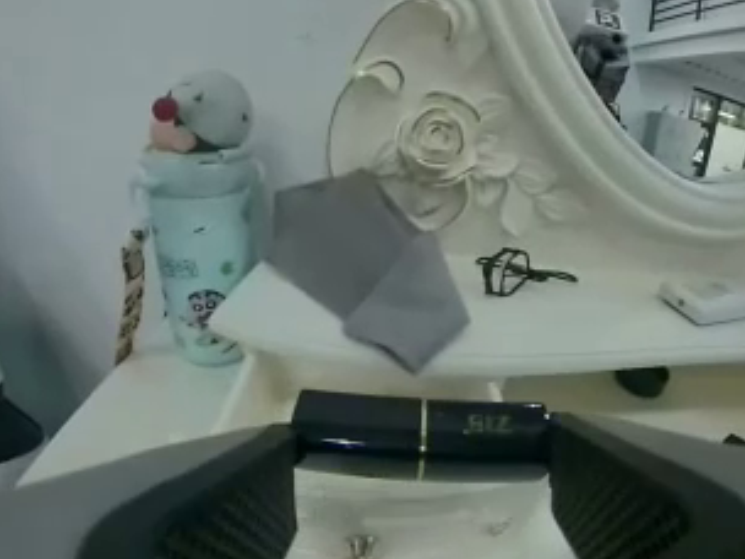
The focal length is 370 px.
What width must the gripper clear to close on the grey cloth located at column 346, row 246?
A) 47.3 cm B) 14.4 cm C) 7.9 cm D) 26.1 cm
C)
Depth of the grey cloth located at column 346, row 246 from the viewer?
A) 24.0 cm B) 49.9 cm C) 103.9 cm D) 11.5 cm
A)
